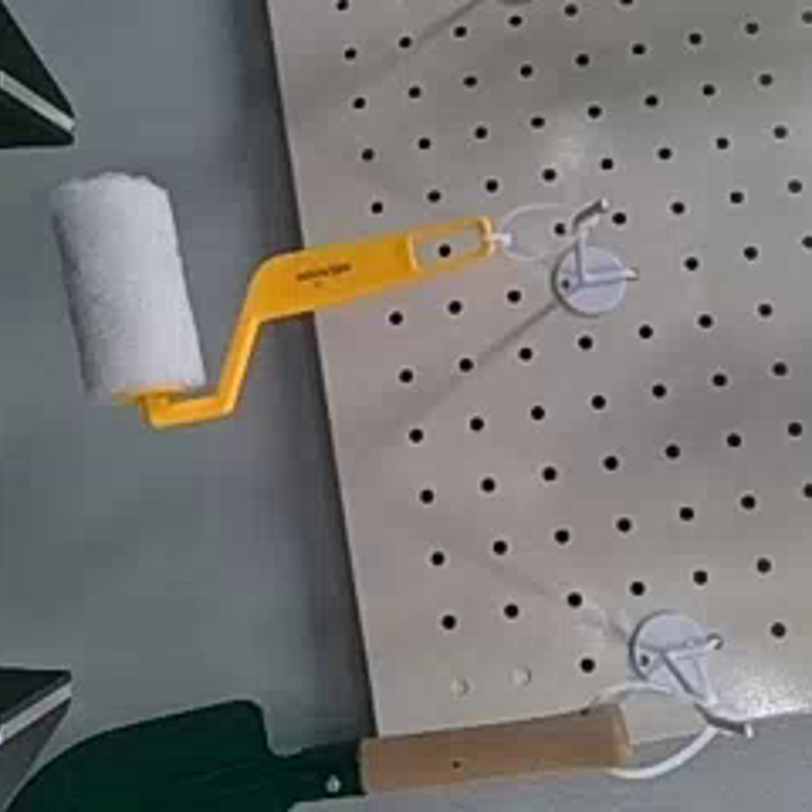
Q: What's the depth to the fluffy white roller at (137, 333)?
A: Around 25 centimetres.
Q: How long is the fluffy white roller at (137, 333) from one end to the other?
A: It's 8 centimetres long.
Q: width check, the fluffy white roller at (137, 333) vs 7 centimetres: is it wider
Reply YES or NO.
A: NO
